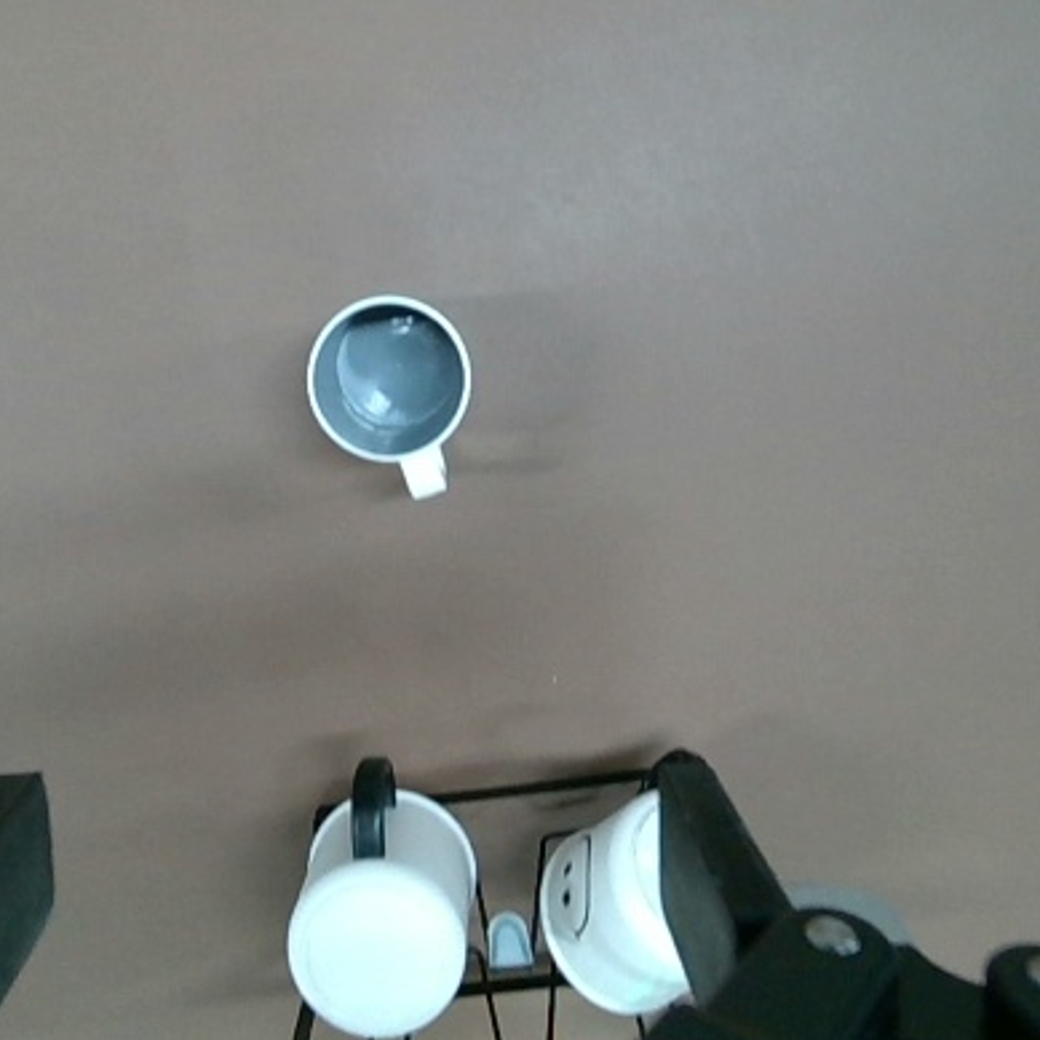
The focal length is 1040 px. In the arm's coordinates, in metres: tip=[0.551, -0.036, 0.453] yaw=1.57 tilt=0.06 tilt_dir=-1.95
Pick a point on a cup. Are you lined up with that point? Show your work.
Cup: at (378, 934)
Going straight down, the gripper lands at: (443, 441)
Gap right in the picture: about -0.028 m
Gap up in the picture: about -0.217 m
Picture right, in the arm's axes = (cos(yaw), sin(yaw)) = (cos(1.57), sin(1.57)) = (0.001, 1.000)
Picture up, in the arm's axes = (-sin(yaw), cos(yaw)) = (-1.000, 0.001)
Move = gap right * picture right + gap up * picture up = -0.028 * (0.001, 1.000) + (-0.217) * (-1.000, 0.001) = (0.217, -0.028) m
New position = tip + move = (0.551, -0.036) + (0.217, -0.028) = (0.768, -0.064) m
Distance to move = sqrt(0.217^2 + (-0.028)^2) = 0.219 m
Lined up (within 0.02 m)? 0.219 >= 0.02, so no
